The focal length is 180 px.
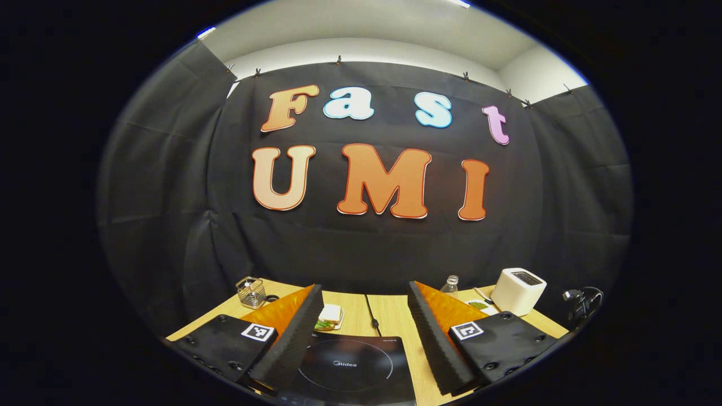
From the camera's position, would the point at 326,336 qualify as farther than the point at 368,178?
No

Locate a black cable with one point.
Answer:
(373, 320)

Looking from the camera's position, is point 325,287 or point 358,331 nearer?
point 358,331

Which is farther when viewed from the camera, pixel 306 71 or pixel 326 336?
pixel 306 71

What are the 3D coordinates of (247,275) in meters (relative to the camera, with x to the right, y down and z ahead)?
(-0.597, 0.435, 0.747)

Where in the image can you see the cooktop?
[350,366]

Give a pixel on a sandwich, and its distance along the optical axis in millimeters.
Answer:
[329, 317], 434 millimeters

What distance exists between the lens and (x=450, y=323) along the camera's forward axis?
0.230 feet

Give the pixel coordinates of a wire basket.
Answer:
(251, 291)

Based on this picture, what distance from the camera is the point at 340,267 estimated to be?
71.6 centimetres

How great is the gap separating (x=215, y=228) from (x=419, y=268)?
3.223 feet

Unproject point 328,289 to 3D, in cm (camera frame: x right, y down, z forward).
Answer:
(-14.7, 45.4, 73.9)

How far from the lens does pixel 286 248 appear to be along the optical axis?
71.9 centimetres

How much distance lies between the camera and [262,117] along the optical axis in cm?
71.2

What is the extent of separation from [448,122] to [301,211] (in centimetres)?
77.1

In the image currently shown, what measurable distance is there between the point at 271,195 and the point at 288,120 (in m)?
0.40

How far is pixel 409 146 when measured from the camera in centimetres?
66.2

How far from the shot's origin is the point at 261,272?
75.2cm

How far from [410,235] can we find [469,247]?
0.983 ft

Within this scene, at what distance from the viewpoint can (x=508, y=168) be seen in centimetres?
63.0

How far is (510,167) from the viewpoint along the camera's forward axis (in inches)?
24.72
